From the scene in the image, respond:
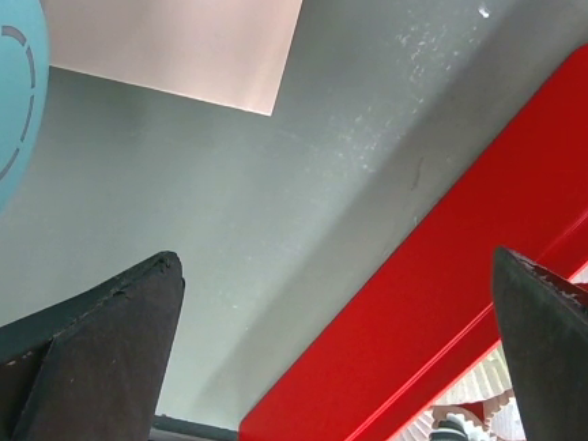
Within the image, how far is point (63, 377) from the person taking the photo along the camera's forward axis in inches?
3.56

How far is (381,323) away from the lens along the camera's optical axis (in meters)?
0.198

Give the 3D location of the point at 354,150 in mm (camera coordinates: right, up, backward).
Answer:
(22, 25, -186)

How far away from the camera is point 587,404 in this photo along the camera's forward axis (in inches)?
3.53

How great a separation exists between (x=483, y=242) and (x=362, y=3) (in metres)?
0.083

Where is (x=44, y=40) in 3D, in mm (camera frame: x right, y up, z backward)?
(-57, 41, -123)

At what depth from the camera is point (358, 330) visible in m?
0.209

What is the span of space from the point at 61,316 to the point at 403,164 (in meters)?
0.128

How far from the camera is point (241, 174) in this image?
0.189 metres

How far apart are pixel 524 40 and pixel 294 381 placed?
16.7 cm

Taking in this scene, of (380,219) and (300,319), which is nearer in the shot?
(380,219)

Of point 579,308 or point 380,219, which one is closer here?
point 579,308

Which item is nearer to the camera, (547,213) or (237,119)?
(547,213)

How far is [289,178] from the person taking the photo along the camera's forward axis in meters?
0.192

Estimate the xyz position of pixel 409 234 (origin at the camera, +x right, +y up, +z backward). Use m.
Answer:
(0.046, -0.006, -0.210)

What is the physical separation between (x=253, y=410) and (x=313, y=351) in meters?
0.053

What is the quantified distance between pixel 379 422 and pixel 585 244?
9.0cm

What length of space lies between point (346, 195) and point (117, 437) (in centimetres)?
11.5

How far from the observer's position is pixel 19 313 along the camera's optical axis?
0.722 feet

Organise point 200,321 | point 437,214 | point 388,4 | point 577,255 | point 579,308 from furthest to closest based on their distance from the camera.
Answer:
1. point 200,321
2. point 437,214
3. point 388,4
4. point 577,255
5. point 579,308

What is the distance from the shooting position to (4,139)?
4.55 inches

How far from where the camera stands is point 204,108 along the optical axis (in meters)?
0.174

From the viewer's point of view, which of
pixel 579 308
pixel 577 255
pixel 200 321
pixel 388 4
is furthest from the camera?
pixel 200 321
